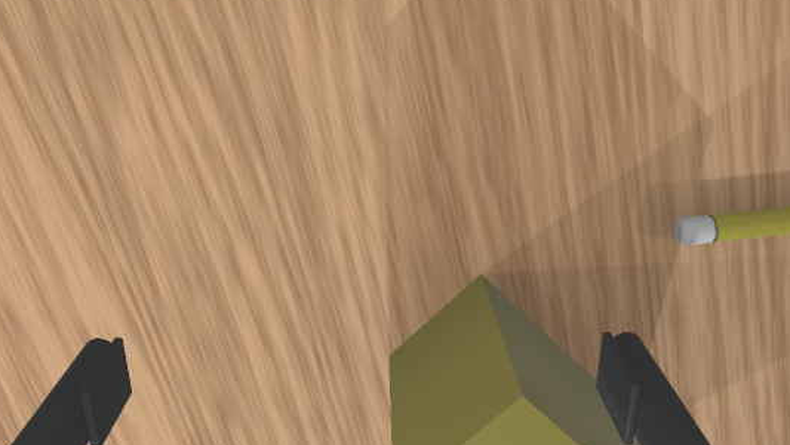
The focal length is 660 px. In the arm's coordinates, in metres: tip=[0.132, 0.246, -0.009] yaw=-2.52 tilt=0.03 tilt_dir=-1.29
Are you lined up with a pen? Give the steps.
Pen: at (767, 223)
Where the gripper would land: (366, 245)
Gap right in the picture ≈ 0.112 m
Gap up in the picture ≈ 0.008 m
Picture right, in the arm's axes = (cos(yaw), sin(yaw)) = (cos(-2.52), sin(-2.52)) = (-0.813, -0.582)
Picture up, in the arm's axes = (-sin(yaw), cos(yaw)) = (0.582, -0.813)
Move = gap right · picture right + gap up · picture up = 0.112 · (-0.813, -0.582) + 0.008 · (0.582, -0.813) = (-0.086, -0.072) m
Target = tip + move = (0.132, 0.246) + (-0.086, -0.072) = (0.046, 0.174) m
Distance to move = √((-0.086)² + (-0.072)²) = 0.112 m
Lined up (within 0.02 m)? 0.112 ≥ 0.02, so no
